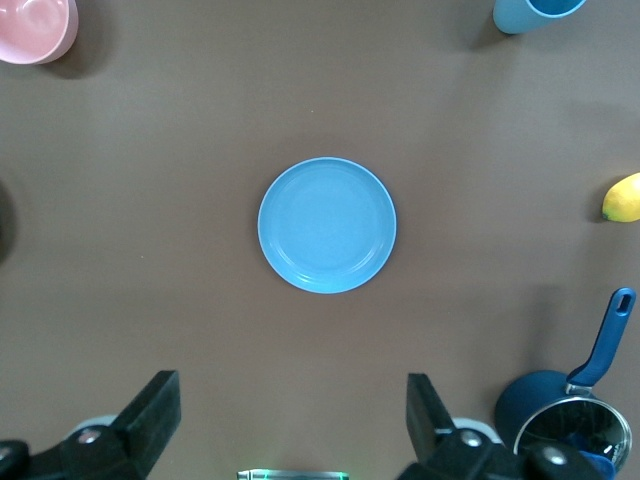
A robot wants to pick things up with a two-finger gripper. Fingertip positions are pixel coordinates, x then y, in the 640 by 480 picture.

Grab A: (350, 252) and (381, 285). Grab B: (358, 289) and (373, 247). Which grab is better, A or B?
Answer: A

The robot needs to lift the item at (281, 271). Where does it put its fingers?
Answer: [[342, 255], [367, 294]]

